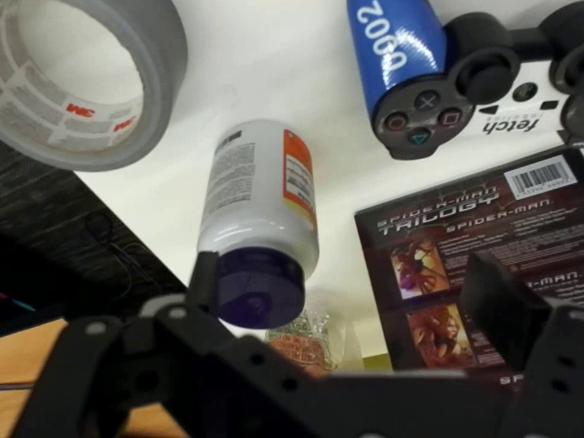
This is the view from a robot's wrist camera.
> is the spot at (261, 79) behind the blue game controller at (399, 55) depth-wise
Yes
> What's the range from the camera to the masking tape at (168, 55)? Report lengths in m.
Roughly 0.202 metres
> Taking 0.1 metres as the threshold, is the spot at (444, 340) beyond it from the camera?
Yes
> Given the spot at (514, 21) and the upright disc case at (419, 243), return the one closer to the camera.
The spot at (514, 21)
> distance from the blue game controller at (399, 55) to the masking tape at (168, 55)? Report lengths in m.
Roughly 0.104 metres
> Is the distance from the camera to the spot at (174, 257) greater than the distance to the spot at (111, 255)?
No
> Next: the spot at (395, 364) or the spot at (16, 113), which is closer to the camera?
The spot at (16, 113)
